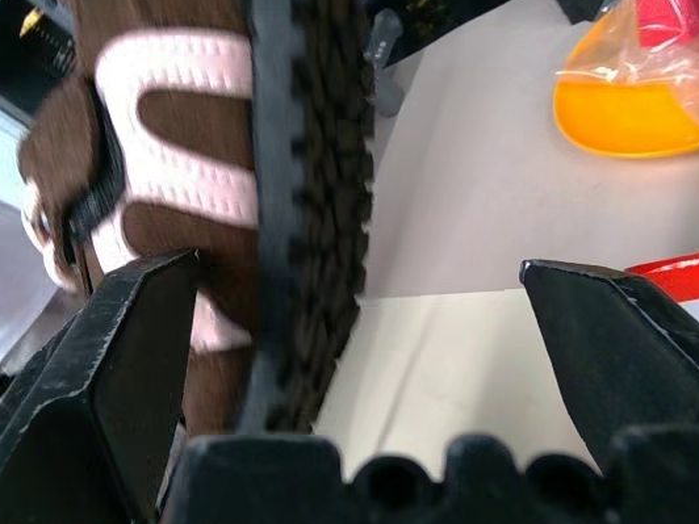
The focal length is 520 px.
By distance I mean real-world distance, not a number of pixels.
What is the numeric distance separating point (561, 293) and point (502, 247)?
1.015 ft

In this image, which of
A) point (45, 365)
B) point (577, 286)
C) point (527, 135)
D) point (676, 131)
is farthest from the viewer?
point (527, 135)

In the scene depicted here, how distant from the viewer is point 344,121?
125 millimetres

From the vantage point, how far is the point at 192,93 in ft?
0.333

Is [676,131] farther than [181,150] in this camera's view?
Yes

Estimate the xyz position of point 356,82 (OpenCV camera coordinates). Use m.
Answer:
(0.002, -0.045, 0.130)

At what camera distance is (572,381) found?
0.089m

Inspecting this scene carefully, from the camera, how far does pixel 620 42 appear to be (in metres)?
0.349

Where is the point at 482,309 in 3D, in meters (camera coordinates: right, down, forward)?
(0.094, 0.033, 0.371)

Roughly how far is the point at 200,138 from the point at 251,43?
0.069ft

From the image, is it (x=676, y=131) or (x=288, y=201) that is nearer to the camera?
(x=288, y=201)

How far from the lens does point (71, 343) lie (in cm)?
6.3

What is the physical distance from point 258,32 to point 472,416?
28.6cm

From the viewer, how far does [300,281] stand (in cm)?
10.7

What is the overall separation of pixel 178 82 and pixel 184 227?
0.029 metres

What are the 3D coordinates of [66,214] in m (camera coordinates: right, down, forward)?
(-0.066, -0.011, 0.118)

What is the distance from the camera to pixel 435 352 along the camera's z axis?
0.382m

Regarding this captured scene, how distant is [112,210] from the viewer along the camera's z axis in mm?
112

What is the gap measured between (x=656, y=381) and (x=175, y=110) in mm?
94

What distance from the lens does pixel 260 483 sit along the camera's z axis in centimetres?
4.8

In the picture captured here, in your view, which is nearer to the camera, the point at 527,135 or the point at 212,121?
the point at 212,121

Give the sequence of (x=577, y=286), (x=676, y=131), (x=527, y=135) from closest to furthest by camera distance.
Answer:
(x=577, y=286), (x=676, y=131), (x=527, y=135)
